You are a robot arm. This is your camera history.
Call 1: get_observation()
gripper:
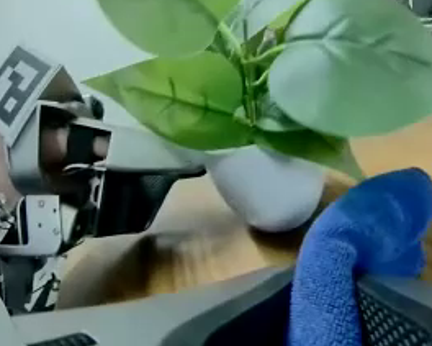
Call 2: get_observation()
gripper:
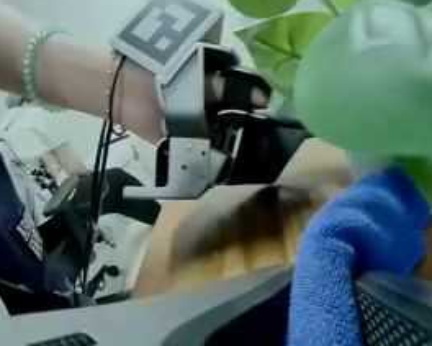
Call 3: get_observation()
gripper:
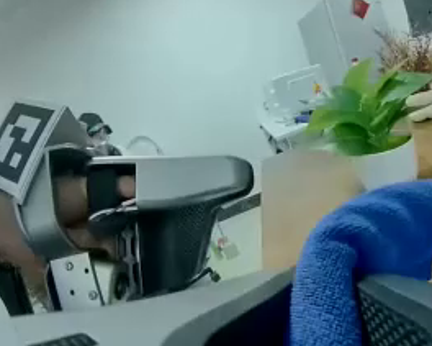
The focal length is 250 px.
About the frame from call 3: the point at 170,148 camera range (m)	2.34
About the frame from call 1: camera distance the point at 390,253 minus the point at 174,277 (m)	-0.12
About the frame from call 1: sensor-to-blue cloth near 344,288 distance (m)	0.08
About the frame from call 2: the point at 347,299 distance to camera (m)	0.07
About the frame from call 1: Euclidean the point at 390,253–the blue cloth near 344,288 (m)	0.03
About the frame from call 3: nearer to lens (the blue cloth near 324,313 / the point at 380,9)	blue cloth near 324,313
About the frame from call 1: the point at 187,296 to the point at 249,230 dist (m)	0.13
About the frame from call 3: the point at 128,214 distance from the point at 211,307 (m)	0.11
